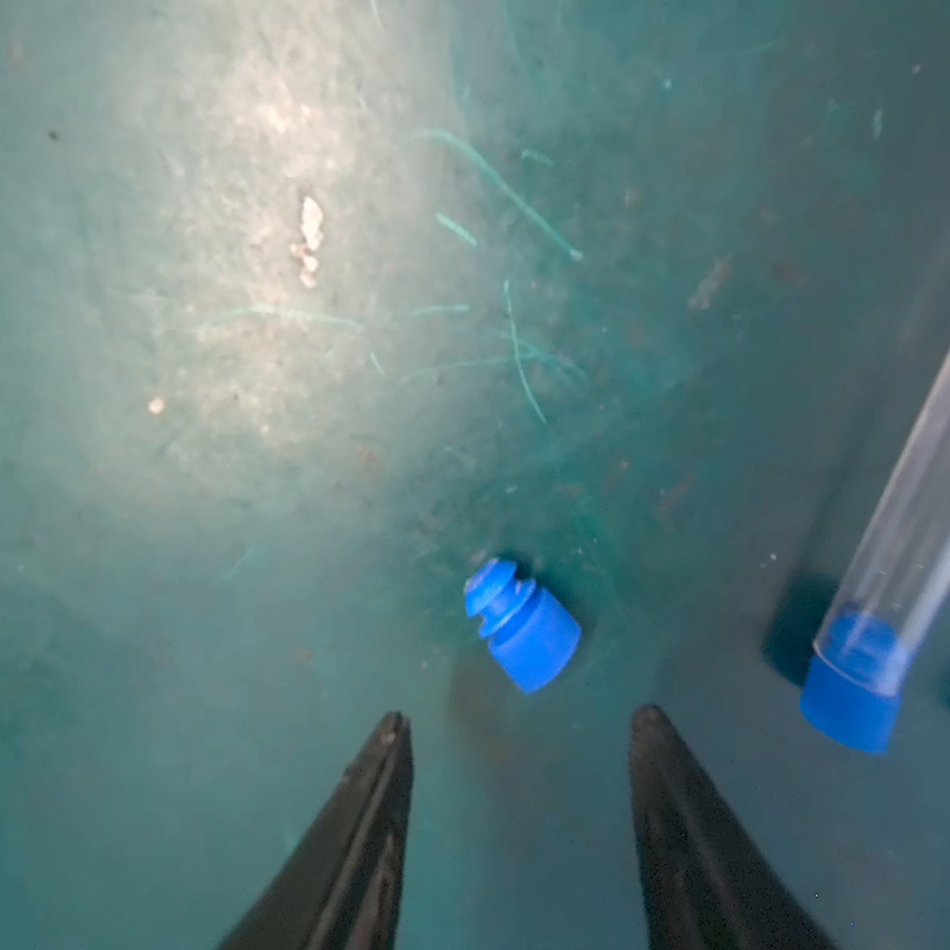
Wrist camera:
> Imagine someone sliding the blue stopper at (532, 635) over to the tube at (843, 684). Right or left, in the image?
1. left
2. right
2. right
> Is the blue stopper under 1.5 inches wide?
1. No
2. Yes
2. Yes
